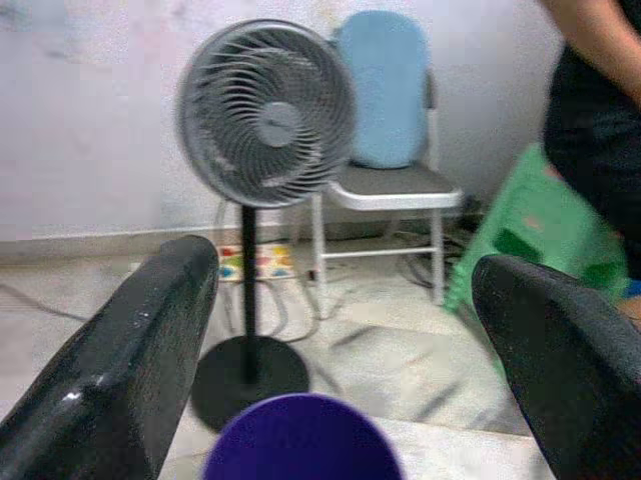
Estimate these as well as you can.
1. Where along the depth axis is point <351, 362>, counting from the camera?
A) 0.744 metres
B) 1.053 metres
B)
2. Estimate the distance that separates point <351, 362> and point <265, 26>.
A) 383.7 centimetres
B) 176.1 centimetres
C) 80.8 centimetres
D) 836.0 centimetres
C)
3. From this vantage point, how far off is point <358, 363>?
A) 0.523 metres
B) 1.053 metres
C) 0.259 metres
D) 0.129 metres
B)
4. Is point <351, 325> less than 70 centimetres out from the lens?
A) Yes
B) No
B)
